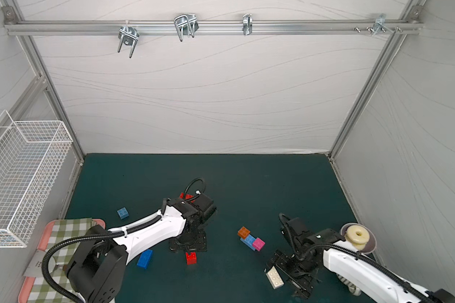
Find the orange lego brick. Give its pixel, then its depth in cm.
(243, 232), 94.3 cm
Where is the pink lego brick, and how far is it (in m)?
(258, 243), 0.920 m
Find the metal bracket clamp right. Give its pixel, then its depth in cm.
(379, 24), 78.5 cm
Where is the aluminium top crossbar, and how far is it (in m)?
(10, 27), 0.779 m
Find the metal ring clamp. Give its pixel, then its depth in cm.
(247, 26), 79.8 cm
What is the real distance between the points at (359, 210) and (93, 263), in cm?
106.1
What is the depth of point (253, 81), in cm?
99.2
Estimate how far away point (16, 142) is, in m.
0.779
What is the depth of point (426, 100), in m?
0.780
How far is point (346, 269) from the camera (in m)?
0.547
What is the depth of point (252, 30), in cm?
79.5
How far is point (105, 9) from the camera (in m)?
0.803
